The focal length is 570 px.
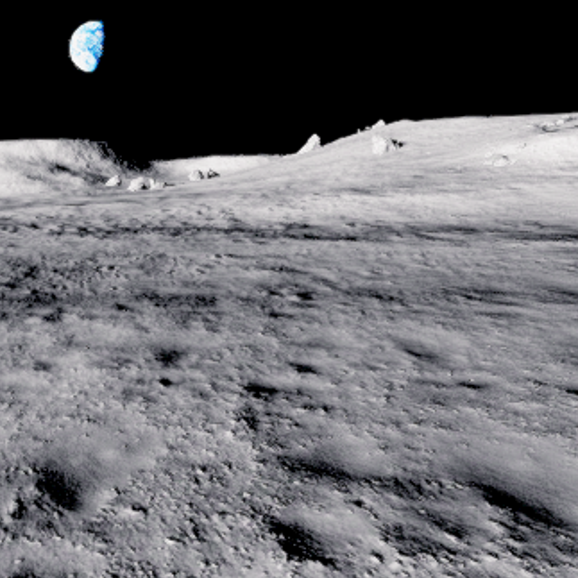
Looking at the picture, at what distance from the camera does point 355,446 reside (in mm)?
6309

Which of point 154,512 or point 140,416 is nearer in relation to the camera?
point 154,512

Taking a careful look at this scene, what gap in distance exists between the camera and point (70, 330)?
11.0 meters

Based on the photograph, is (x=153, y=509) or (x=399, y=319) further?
(x=399, y=319)

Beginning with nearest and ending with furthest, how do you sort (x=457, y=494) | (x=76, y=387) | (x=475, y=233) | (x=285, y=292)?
(x=457, y=494) → (x=76, y=387) → (x=285, y=292) → (x=475, y=233)

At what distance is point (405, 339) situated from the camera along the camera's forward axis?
401 inches

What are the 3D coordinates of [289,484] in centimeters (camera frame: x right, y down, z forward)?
(-3, 179, 556)

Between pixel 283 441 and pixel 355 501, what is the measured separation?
1.32 metres

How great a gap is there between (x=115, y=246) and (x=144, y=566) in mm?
21993

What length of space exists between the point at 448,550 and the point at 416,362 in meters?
4.45

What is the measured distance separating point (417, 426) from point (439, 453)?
25.0 inches

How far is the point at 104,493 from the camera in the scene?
17.6ft

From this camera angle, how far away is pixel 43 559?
14.5 feet

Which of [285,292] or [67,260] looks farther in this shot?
[67,260]

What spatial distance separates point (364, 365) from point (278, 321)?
300 centimetres

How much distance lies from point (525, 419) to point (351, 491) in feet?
8.60

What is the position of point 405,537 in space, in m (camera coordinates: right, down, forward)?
(0.87, 1.92, 4.80)

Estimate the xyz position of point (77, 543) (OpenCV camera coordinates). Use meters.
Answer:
(-1.71, 2.02, 4.63)

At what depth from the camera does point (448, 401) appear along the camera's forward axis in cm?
750

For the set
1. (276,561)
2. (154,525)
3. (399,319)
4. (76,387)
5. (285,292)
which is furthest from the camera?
(285,292)

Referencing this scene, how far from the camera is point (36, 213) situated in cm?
5007

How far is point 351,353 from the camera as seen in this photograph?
9432 millimetres

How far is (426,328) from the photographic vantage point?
10.8 m
